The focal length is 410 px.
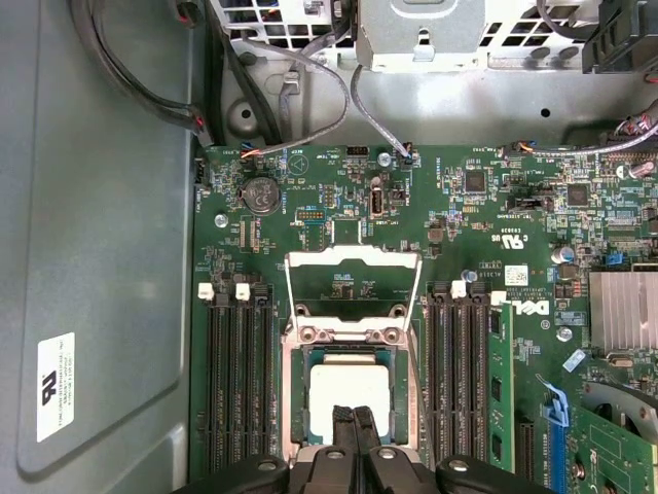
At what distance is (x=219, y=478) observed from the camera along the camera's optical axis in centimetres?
9.6

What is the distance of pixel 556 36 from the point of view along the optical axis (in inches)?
9.15

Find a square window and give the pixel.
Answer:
(349, 255)

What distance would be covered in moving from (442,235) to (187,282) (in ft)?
0.485

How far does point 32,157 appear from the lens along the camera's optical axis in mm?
117

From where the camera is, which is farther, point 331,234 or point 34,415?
point 331,234

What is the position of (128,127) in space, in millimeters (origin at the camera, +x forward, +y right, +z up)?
(170, -85, 53)

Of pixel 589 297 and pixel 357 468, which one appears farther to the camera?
pixel 589 297

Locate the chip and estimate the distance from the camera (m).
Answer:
[334,392], 0.220 m

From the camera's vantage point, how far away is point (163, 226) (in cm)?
20.5

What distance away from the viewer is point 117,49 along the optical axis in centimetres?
15.7

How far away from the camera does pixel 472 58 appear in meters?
0.157

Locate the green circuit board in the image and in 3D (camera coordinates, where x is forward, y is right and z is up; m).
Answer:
(308, 196), at (0.236, -0.012, 0.032)

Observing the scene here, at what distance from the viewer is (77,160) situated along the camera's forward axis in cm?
13.7

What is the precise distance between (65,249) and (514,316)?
0.217m

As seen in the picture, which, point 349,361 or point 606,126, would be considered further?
point 606,126

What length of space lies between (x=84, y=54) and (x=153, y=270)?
9.4 cm

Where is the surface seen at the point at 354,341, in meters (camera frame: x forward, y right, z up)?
(0.227, 0.014, -0.050)

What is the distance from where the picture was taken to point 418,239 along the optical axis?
23.3 centimetres

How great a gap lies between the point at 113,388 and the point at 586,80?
30.4 cm
